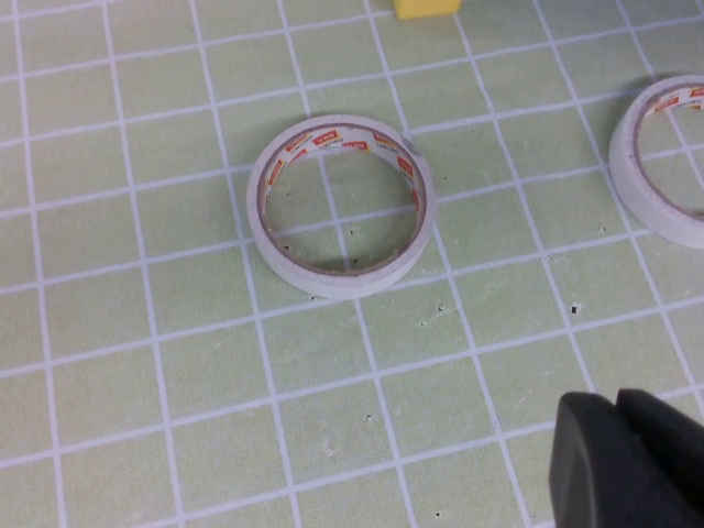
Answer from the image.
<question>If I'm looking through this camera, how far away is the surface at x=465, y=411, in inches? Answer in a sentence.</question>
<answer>The surface at x=465, y=411 is at a depth of 13.2 in.</answer>
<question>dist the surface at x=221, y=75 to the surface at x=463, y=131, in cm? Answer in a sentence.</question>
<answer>Between the surface at x=221, y=75 and the surface at x=463, y=131, the distance is 15.1 cm.</answer>
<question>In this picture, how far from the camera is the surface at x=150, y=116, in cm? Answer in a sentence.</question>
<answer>Along the camera's viewing axis, the surface at x=150, y=116 is 39.6 cm out.</answer>
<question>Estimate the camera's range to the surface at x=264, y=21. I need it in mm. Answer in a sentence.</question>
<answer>The camera sees the surface at x=264, y=21 at a depth of 429 mm.</answer>
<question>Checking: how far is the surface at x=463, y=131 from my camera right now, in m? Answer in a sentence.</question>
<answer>The estimated depth of the surface at x=463, y=131 from the camera is 0.404 m.</answer>
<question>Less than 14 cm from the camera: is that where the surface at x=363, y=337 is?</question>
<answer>no</answer>
